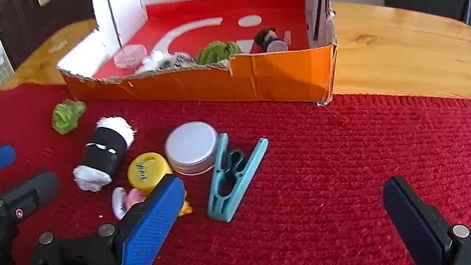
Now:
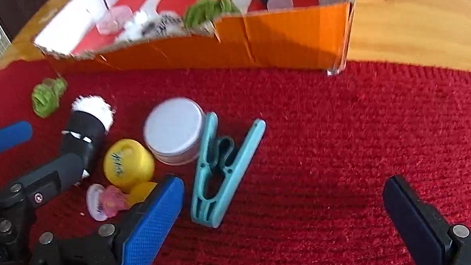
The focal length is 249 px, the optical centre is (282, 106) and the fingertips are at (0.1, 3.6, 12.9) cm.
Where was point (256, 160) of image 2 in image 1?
[260, 170]
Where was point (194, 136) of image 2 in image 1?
[210, 150]
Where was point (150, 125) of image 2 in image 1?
[170, 141]
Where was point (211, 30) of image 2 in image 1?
[226, 64]
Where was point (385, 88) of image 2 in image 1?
[366, 115]
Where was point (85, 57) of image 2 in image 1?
[111, 82]
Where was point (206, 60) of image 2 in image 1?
[216, 93]
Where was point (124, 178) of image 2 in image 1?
[148, 183]
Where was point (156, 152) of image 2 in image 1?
[176, 163]
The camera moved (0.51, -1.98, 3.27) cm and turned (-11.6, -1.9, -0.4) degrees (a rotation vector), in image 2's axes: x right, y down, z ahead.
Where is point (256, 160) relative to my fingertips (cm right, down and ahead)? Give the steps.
Same point in image 1: (260, 170)
Lens distortion: small
Without the rotation = (260, 170) rotated by (11.6, 1.9, 0.4) degrees = (269, 118)
Shift in y = 118 - 160 = -42 px
Pixels from centre = 118 - 106 = 12 px
Depth = (focal length × move down - pixels from centre × move ahead) / shift = (249 × (-1.98) - 12 × 3.27) / (-42) = (-493.02 - 39.24) / (-42) = -532.26 / (-42) = 12.7 cm
Right of the camera = (x - centre x) × depth / focal length = (256 - 282) × 12.7 / 249 = -1.3 cm
Down from the camera = (y - centre y) × depth / focal length = (160 - 106) × 12.7 / 249 = 2.8 cm
Offset = (right, down, depth) - fingertips = (-1.3, 2.8, 12.7) - (0.1, 3.6, 12.9) = (-1.4, -0.8, -0.2) cm
Between the fingers? yes
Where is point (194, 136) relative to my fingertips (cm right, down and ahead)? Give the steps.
Same point in image 1: (210, 150)
Lens distortion: small
Without the rotation = (210, 150) rotated by (11.6, 1.9, 0.4) degrees = (220, 99)
Shift in y = 99 - 136 = -37 px
Pixels from centre = 99 - 106 = -7 px
Depth = (focal length × move down - pixels from centre × move ahead) / shift = (249 × (-1.98) - (-7) × 3.27) / (-37) = (-493.02 - (-22.89)) / (-37) = -470.13 / (-37) = 12.7 cm
Right of the camera ≈ -4.7 cm
Down from the camera ≈ 1.6 cm
Offset = (right, down, depth) - fingertips = (-4.7, 1.6, 12.7) - (0.1, 3.6, 12.9) = (-4.8, -2.0, -0.2) cm
Between the fingers? no
